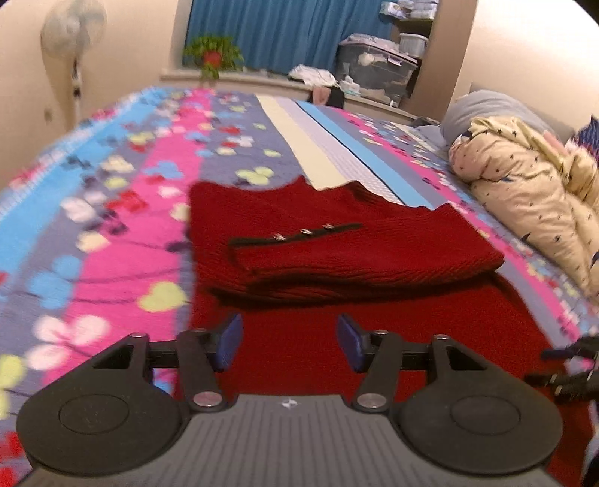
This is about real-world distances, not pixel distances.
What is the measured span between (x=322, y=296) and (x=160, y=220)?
0.230 metres

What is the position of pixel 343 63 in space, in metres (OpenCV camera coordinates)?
(0.459, -1.623, 1.992)

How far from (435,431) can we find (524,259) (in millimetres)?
747

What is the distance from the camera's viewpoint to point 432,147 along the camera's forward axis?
1281 millimetres

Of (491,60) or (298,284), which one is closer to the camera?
(298,284)

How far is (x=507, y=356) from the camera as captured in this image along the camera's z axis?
0.252 m

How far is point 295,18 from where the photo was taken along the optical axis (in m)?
1.806

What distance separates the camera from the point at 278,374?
204mm

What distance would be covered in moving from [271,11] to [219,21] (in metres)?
0.446

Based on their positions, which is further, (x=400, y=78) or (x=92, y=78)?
(x=400, y=78)

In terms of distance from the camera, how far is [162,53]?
1.339 metres

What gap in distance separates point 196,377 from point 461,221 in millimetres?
487

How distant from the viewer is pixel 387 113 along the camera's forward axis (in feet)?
6.347

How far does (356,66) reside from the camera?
181.5 cm

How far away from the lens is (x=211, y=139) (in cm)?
60.9

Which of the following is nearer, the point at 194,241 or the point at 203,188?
the point at 194,241

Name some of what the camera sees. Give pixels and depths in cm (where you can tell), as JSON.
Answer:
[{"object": "flowered bedspread", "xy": [112, 210], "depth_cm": 32.8}, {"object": "grey pillow", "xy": [486, 109], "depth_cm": 78.4}, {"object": "cream star-print quilt", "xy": [535, 191]}, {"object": "standing fan", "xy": [73, 41]}, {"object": "potted plant", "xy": [213, 56], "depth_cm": 158.7}, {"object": "dark red knitted sweater", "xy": [337, 259], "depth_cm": 27.1}]

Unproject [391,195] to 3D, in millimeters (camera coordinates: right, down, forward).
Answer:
(220, -120, 574)
